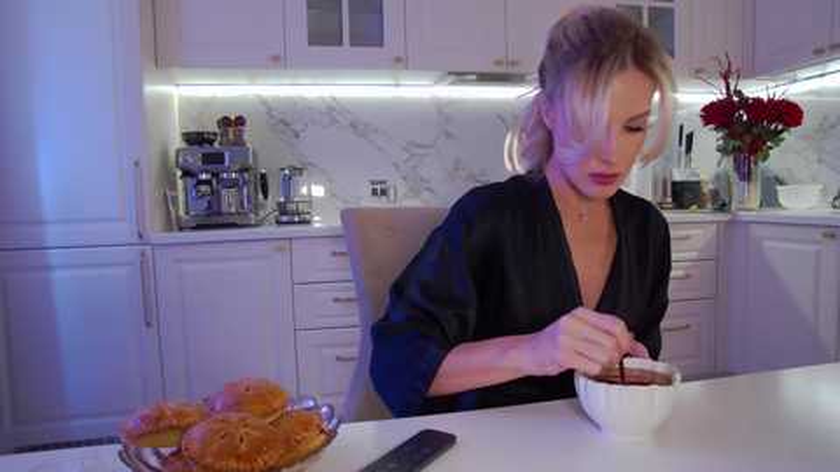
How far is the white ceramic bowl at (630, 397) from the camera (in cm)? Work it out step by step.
Endpoints: (574, 383), (679, 383)
True span ≈ 10.4 cm
Span in pixels = 679 - 574 = 105 px
Focal length ≈ 580 px
Distance = focal length * true span / span in pixels = 580 * 10.4 / 105 = 57.4 cm
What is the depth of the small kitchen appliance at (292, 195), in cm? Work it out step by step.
Endpoints: (294, 165), (294, 224)
True span ≈ 25.2 cm
Span in pixels = 224 - 165 = 59 px
Distance = focal length * true span / span in pixels = 580 * 25.2 / 59 = 247.7 cm
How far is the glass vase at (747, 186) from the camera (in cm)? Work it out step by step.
Endpoints: (746, 154), (745, 210)
True span ≈ 26.4 cm
Span in pixels = sqrt((746 - 745)^2 + (210 - 154)^2) = 56 px
Distance = focal length * true span / span in pixels = 580 * 26.4 / 56 = 273.4 cm
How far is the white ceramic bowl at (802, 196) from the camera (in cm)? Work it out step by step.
Endpoints: (777, 197), (823, 195)
True span ≈ 21.3 cm
Span in pixels = sqrt((823 - 777)^2 + (197 - 195)^2) = 46 px
Distance = focal length * true span / span in pixels = 580 * 21.3 / 46 = 268.6 cm
